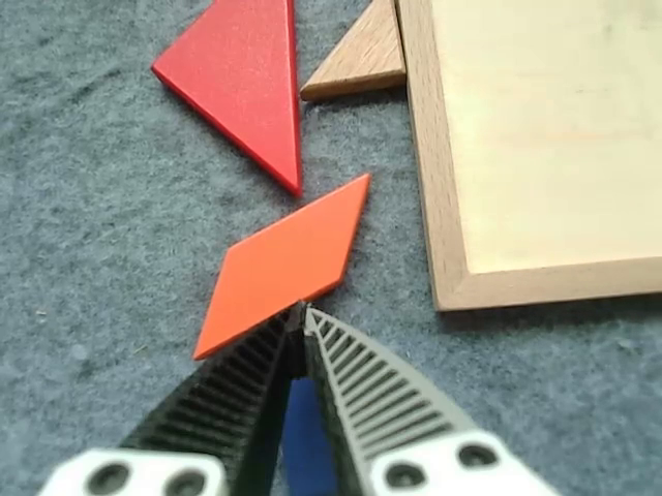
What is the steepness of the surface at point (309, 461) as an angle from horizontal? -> About 3 degrees
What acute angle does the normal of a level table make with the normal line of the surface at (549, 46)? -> About 1 degree
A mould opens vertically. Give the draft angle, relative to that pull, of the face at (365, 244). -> About 90 degrees
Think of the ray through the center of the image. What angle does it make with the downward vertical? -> About 13 degrees
